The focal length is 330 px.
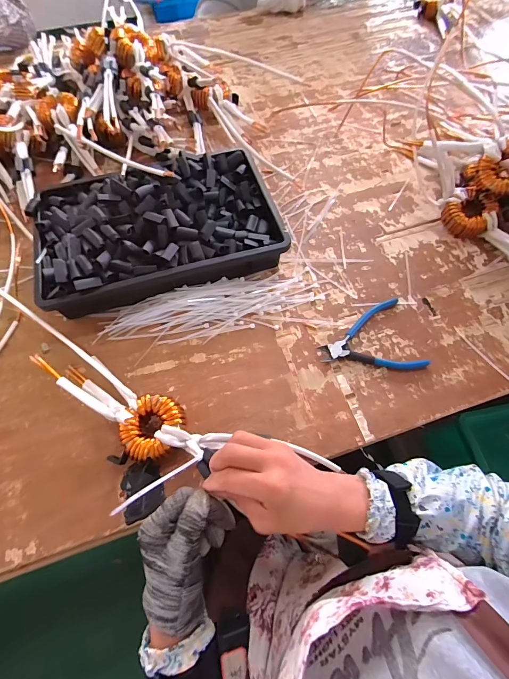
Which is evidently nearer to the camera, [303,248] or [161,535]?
[161,535]

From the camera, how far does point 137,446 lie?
380mm

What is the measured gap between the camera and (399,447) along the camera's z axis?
0.990 meters

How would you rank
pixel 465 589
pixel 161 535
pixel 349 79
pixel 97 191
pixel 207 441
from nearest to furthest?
pixel 465 589, pixel 161 535, pixel 207 441, pixel 97 191, pixel 349 79

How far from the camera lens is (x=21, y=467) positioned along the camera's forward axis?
1.337 ft

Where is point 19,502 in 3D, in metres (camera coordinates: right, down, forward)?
(-0.271, 0.188, 0.381)

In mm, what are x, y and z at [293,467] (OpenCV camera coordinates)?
(34, 111, 287)

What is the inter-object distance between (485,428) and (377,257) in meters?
0.758

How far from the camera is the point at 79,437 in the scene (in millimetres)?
418

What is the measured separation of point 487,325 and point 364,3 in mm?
1006

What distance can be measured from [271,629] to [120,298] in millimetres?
474

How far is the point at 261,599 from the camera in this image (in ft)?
1.441

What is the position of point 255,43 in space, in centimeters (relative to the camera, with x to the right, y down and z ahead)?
(0.2, -76.9, 86.0)

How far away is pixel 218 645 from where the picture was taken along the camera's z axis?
29.9 cm

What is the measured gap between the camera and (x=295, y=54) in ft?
2.715

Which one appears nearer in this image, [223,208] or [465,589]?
[465,589]

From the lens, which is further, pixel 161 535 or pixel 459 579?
pixel 161 535

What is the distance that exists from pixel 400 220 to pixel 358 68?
1.607ft

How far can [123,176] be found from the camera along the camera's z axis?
1.678 ft

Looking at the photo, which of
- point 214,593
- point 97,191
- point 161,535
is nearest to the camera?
point 161,535

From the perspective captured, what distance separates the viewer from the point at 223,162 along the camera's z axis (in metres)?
0.572

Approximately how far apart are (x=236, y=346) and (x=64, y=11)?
8.098 ft
